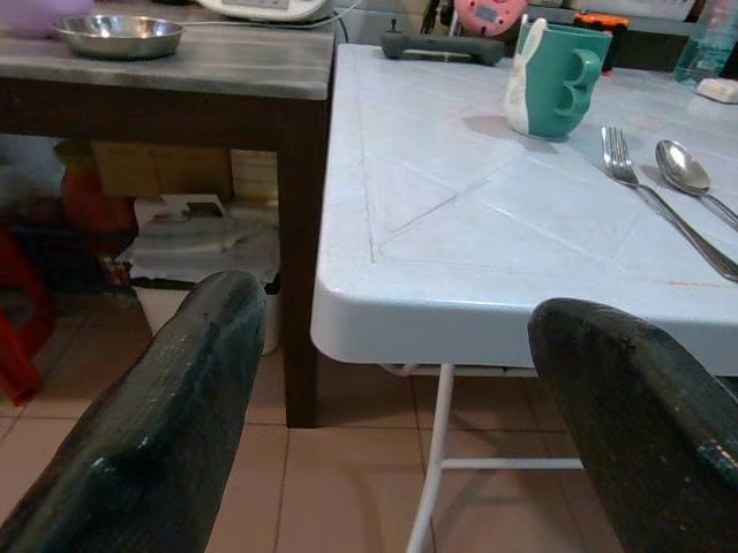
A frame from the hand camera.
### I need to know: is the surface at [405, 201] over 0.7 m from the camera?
no

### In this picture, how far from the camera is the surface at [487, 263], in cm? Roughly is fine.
Approximately 26 cm.

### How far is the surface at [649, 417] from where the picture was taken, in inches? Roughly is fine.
Maybe 3 in.

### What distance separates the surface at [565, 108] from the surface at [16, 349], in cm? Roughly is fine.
Around 106 cm.

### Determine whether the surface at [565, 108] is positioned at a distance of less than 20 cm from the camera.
no

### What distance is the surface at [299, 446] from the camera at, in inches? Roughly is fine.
38 in from the camera.

